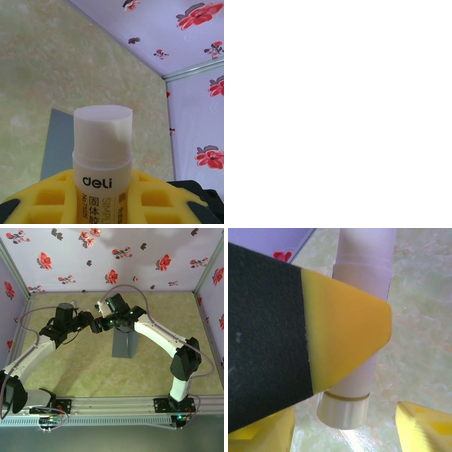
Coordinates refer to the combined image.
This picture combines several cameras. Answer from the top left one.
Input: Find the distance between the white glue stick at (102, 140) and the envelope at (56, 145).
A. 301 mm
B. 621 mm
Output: A
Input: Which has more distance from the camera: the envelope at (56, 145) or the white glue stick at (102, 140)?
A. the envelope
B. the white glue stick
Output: A
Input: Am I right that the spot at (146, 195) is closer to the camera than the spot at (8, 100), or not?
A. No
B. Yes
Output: B
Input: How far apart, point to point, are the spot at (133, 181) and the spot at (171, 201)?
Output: 19 mm
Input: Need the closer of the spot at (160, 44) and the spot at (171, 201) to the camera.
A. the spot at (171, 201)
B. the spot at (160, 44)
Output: A
